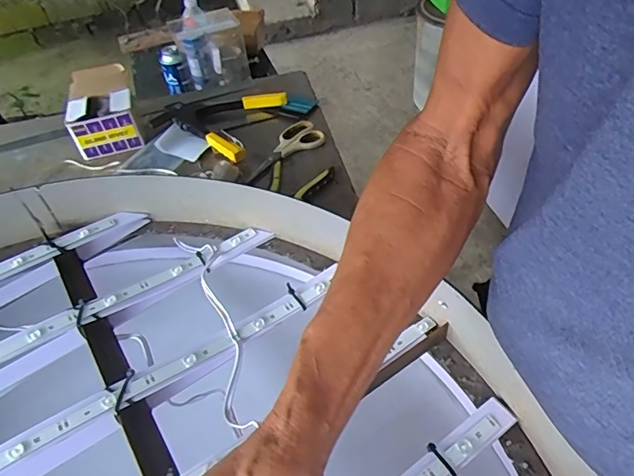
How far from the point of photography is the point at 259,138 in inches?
33.88

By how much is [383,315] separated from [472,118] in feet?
0.471

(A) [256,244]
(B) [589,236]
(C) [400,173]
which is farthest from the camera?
(A) [256,244]

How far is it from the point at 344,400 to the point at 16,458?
295mm

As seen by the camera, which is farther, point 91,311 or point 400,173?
point 91,311

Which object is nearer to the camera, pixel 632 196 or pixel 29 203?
pixel 632 196

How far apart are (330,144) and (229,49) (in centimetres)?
61.7

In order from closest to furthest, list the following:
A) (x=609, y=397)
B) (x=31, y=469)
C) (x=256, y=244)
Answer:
(x=609, y=397) < (x=31, y=469) < (x=256, y=244)

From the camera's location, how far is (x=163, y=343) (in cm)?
59.4

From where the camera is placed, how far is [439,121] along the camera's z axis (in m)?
0.331

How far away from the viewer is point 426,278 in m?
0.326

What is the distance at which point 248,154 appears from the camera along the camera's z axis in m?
0.821

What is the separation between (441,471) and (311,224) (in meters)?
0.277

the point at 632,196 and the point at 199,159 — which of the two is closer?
the point at 632,196

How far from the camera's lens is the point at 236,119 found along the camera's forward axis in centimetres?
91.7

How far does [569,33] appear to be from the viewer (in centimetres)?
23.1

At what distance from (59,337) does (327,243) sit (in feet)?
0.982

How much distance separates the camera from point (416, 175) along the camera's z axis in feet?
1.092

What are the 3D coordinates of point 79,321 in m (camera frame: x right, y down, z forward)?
(-0.247, 0.086, 0.489)

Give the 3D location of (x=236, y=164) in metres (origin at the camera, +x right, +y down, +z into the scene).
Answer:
(-0.137, -0.125, 0.802)

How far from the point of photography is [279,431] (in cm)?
26.3

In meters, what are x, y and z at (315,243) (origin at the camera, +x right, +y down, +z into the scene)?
(-0.002, 0.007, 0.555)

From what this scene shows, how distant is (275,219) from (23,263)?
299mm
